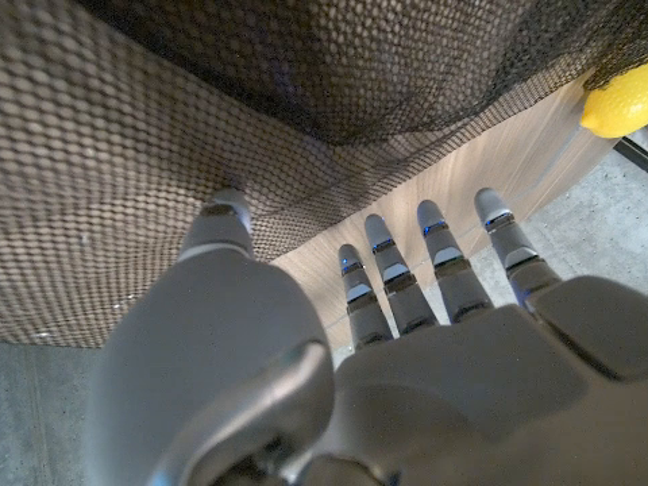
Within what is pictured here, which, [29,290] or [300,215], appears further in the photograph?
[300,215]

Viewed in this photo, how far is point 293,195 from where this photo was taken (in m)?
0.171

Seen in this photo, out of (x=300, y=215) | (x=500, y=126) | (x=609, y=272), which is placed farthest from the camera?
(x=609, y=272)

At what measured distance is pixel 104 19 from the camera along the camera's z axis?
3.26 inches

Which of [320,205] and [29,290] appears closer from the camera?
[29,290]

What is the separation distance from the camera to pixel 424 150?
198 mm

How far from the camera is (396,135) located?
17.3cm

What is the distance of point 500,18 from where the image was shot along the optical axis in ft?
0.458

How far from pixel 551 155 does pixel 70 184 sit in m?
0.477

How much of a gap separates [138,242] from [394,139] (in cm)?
13.9

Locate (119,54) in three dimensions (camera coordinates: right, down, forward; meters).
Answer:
(-0.054, -0.047, 0.090)

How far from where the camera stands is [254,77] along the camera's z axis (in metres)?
0.110

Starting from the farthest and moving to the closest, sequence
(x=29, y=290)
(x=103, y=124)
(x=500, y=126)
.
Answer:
1. (x=500, y=126)
2. (x=29, y=290)
3. (x=103, y=124)

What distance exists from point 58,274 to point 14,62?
0.273 feet

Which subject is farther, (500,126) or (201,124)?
(500,126)

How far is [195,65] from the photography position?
9.9cm

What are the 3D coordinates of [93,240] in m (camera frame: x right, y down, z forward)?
(-0.091, -0.001, 0.133)

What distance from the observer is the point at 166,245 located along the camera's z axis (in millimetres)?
155

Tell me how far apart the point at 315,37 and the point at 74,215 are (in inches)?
4.11

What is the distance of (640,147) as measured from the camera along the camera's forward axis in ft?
1.769

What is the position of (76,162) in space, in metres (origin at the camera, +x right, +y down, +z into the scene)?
(-0.078, -0.023, 0.107)

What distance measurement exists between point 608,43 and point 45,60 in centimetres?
32.0

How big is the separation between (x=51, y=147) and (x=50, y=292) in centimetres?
7.2
